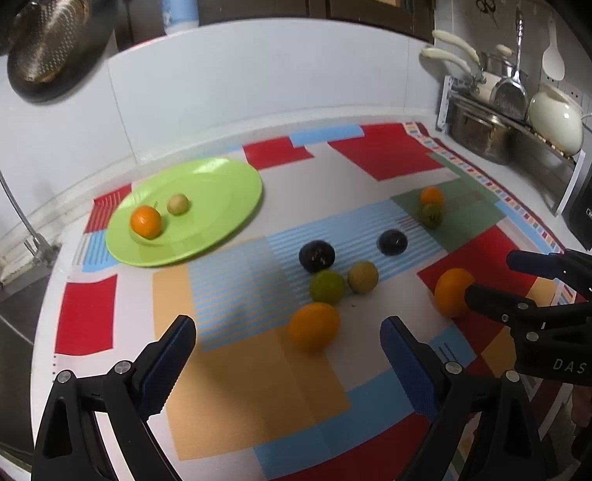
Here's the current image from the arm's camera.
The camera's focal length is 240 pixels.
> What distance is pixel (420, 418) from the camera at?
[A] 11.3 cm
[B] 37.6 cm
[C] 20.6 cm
A
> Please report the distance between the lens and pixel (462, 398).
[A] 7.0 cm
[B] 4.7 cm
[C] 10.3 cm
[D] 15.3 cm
B
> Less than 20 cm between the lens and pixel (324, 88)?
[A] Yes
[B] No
B
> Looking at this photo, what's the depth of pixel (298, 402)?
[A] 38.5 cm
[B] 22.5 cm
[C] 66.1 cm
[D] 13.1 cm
D
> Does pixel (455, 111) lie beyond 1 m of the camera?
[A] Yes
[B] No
B
